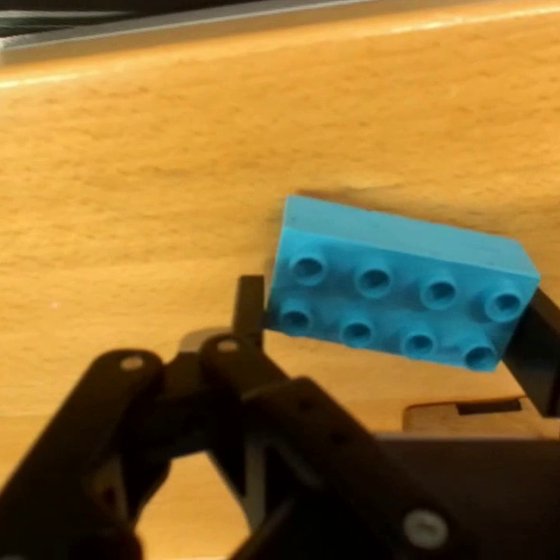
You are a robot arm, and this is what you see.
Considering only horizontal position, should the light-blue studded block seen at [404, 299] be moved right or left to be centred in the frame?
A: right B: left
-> B
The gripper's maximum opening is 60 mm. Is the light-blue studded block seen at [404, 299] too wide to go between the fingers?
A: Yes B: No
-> B
